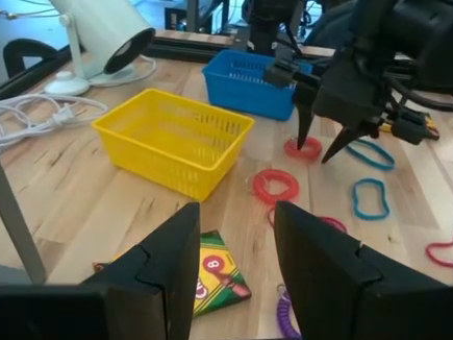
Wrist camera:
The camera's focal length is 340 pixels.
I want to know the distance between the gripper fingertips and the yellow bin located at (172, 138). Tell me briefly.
About 34.7 cm straight-line.

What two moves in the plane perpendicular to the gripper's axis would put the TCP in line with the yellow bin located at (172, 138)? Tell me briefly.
Move the gripper 6.2 cm left and 7.3 cm down.

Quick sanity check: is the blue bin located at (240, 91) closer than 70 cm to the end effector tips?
Yes

